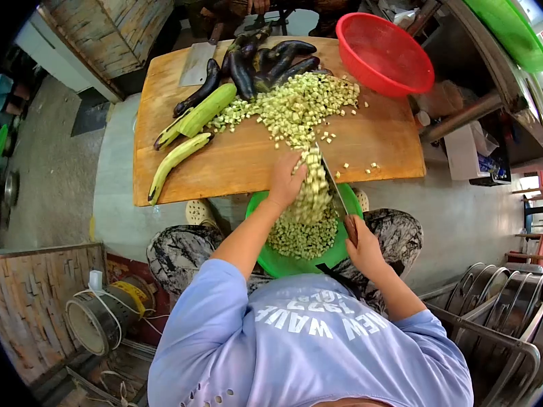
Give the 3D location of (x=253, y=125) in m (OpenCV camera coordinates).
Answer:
(-0.049, -0.199, 0.510)

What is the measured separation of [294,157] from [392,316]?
0.408 meters

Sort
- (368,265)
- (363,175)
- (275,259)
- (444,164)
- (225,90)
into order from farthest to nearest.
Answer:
(444,164), (275,259), (363,175), (225,90), (368,265)

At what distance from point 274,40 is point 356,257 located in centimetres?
68.7

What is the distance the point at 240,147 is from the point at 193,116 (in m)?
0.142

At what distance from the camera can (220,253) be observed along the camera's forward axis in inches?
14.35

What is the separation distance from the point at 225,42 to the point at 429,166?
3.422 feet

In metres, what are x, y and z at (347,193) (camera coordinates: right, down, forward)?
(0.242, -0.031, 0.640)

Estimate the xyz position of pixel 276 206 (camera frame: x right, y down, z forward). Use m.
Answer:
(0.010, 0.006, 0.432)

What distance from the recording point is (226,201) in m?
0.864

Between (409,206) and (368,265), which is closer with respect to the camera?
(368,265)

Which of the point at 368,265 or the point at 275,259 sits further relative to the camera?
the point at 275,259

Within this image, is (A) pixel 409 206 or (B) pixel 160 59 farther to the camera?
(A) pixel 409 206

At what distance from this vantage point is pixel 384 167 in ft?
1.700

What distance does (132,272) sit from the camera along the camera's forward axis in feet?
2.584

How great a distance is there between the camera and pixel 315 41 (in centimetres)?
53.8

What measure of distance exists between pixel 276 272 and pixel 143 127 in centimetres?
57.6

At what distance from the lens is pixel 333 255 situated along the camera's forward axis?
0.683m

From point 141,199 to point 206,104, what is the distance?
0.972 ft

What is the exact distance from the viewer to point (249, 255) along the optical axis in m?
0.376

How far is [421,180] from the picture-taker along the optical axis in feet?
2.844

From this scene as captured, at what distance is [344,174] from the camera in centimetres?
50.9

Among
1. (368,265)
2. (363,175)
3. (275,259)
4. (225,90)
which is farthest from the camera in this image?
(275,259)
